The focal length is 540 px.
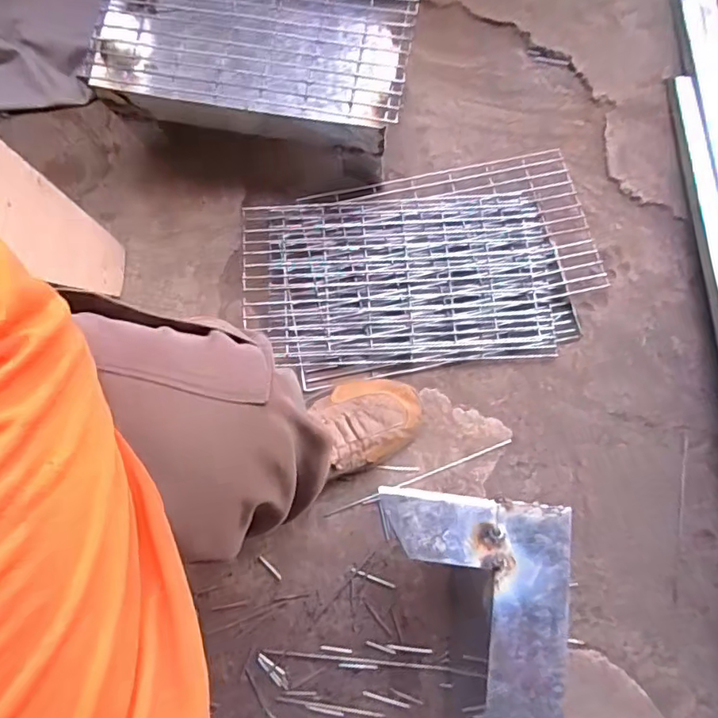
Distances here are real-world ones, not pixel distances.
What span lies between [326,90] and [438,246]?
0.245m

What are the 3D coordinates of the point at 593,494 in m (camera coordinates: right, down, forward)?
(0.296, 0.171, 0.685)

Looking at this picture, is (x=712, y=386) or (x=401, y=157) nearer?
(x=712, y=386)

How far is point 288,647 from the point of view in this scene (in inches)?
25.61

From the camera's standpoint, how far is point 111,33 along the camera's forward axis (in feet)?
2.204

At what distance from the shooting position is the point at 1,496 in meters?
0.157

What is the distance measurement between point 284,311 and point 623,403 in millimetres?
463

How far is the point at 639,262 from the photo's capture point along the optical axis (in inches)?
30.00

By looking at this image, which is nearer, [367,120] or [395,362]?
[367,120]

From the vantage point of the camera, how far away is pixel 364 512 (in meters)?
0.685

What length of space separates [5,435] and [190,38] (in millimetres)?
671

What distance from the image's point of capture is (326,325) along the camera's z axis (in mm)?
729

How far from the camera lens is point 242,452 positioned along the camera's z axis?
0.236 metres

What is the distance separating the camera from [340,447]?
634mm

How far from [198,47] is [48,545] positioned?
2.237 feet

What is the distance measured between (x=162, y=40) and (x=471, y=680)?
2.828 ft

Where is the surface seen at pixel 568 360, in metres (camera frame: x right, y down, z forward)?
(0.280, 0.003, 0.723)

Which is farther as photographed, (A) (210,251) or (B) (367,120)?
(A) (210,251)

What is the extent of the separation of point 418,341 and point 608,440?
27.5cm

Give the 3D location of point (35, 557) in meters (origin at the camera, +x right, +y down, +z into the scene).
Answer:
(-0.096, 0.059, 0.161)

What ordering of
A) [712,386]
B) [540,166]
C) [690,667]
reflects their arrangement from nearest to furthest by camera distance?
[690,667] → [712,386] → [540,166]

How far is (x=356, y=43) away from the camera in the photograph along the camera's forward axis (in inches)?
26.30

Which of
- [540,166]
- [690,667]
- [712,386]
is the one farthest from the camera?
[540,166]
